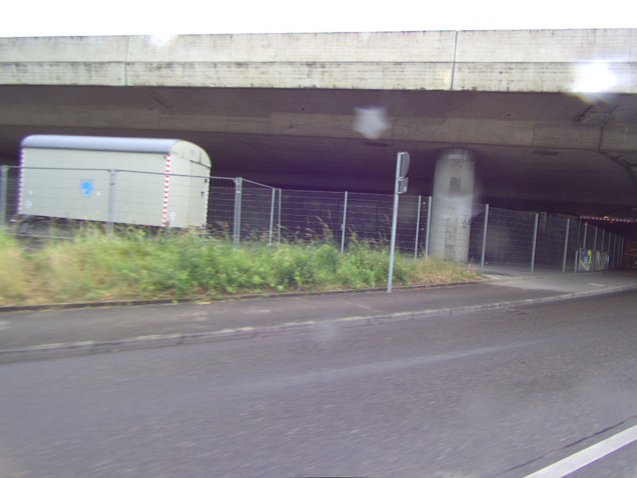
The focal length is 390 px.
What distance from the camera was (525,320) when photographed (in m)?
6.90

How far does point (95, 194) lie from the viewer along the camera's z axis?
452 inches

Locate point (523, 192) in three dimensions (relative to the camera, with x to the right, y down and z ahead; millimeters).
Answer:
(14795, -3197, 27724)

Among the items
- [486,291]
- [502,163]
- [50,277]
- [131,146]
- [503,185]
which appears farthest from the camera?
[503,185]

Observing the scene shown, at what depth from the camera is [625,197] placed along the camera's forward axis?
85.4 ft

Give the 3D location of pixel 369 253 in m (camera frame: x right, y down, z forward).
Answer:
(1.33, 0.37, 10.13)

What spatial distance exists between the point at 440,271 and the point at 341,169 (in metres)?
15.0

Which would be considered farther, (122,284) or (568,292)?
(568,292)

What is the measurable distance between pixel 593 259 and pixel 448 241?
26.6 ft

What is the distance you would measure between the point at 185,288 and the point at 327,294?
283 centimetres

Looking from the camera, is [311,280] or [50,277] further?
[311,280]

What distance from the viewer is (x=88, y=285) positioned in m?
6.97

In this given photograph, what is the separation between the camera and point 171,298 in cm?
716

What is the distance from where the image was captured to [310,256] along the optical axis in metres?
8.69

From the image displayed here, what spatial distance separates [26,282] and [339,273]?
586 cm

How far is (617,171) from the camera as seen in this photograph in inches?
680

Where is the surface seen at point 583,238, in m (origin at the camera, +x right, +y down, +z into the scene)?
(12.42, -0.03, 17.87)

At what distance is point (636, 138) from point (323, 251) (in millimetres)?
11446

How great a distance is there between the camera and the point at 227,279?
792 cm

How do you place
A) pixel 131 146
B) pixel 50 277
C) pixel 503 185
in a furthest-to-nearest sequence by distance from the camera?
pixel 503 185 > pixel 131 146 > pixel 50 277

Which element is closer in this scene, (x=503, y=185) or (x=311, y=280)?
(x=311, y=280)

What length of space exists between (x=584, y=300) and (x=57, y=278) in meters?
11.4

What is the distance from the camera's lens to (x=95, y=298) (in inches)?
262
